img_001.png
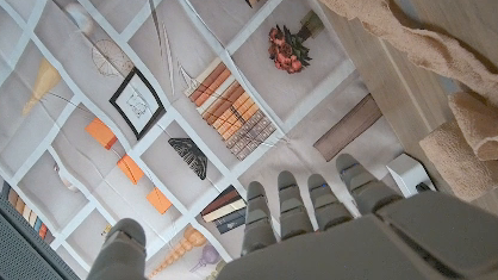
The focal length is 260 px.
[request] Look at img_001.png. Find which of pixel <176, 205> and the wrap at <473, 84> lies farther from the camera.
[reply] pixel <176, 205>
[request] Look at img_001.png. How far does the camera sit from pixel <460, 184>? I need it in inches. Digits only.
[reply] 10.8
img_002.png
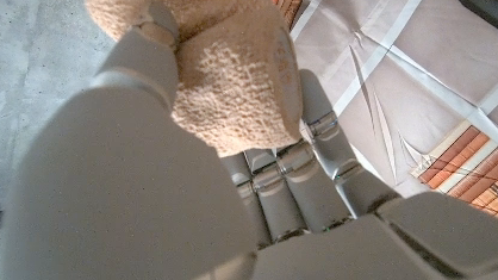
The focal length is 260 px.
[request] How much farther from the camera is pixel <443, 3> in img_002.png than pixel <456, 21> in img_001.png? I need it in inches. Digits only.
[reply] 6.8
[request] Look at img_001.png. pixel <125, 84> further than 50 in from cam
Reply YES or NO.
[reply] NO
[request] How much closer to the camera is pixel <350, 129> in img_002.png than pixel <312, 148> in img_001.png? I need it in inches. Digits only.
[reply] 3.5
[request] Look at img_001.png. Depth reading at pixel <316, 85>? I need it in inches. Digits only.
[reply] 22.0
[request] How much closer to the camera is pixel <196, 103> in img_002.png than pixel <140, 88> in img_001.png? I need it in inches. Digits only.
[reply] 19.2
